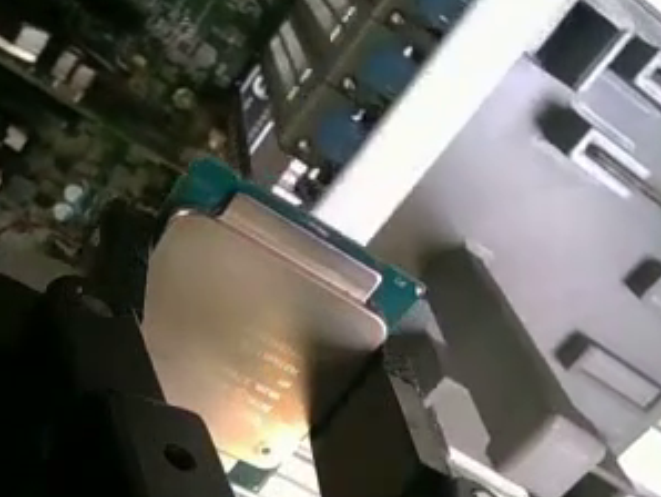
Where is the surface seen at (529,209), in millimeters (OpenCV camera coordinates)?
(87, -16, 410)

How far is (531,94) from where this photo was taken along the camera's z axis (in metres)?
0.39

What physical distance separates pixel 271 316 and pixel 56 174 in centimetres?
23.7

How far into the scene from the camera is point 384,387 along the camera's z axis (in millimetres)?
144

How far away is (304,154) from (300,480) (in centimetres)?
26.5

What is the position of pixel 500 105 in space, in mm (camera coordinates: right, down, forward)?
(70, -59, 388)

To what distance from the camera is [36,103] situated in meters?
0.34

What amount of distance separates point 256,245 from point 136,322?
0.106 feet

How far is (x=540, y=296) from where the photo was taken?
0.43 metres

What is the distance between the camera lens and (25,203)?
1.167 ft

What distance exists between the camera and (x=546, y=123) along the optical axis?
394mm

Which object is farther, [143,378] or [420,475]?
[420,475]

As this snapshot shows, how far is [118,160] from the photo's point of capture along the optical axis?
356 millimetres

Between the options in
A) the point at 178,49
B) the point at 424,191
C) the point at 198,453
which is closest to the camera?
the point at 198,453

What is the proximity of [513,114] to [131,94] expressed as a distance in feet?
0.53

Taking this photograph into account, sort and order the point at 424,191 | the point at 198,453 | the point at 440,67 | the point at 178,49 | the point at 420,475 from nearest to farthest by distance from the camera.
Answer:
the point at 198,453, the point at 420,475, the point at 440,67, the point at 178,49, the point at 424,191

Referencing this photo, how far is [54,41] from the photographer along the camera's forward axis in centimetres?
27.7

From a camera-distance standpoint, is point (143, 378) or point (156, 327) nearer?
point (143, 378)

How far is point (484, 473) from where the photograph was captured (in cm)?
47.7

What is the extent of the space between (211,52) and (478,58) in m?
0.16

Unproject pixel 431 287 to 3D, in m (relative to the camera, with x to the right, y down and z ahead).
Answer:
(0.046, 0.019, 0.414)

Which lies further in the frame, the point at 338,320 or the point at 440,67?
the point at 440,67

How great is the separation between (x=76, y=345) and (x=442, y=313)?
1.012ft
